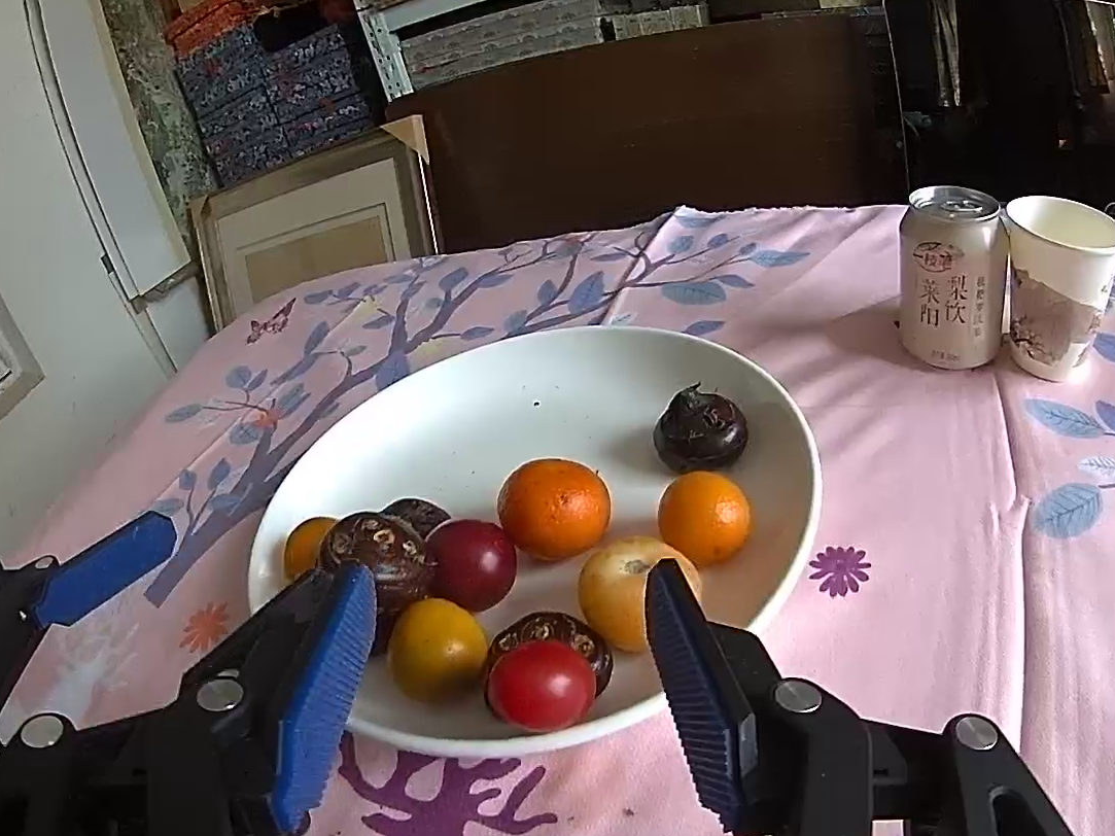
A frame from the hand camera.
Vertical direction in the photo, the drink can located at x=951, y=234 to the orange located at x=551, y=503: down.
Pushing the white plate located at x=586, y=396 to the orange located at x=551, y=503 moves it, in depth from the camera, closer
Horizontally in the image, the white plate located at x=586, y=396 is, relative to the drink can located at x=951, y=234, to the left.
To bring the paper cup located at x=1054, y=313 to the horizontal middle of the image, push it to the left.
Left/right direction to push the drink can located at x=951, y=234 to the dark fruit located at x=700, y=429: left.
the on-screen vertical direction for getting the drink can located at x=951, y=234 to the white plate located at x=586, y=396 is down
